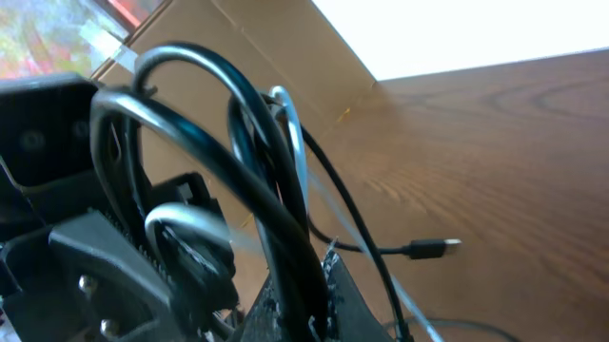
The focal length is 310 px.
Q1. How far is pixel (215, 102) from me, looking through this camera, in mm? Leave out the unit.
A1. 916

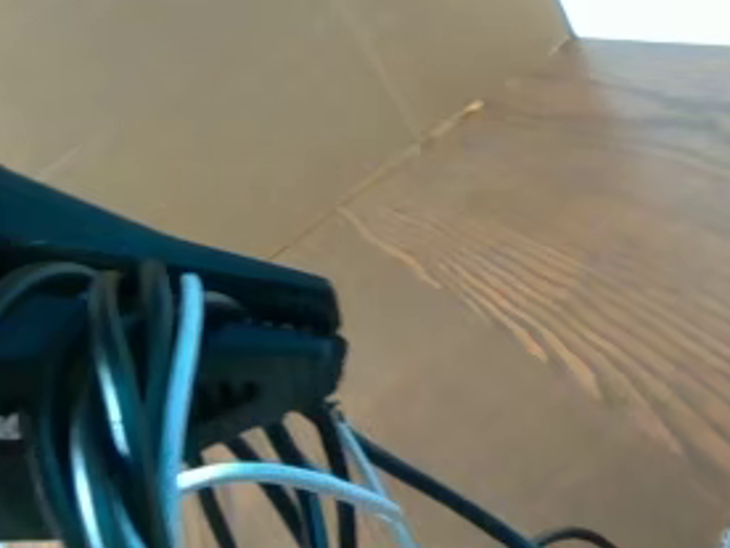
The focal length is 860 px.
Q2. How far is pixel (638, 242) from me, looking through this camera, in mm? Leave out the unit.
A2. 627

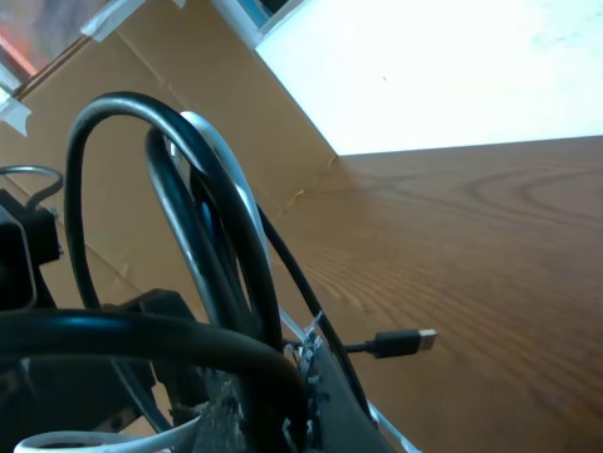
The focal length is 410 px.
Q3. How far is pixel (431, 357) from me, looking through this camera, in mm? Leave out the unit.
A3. 454

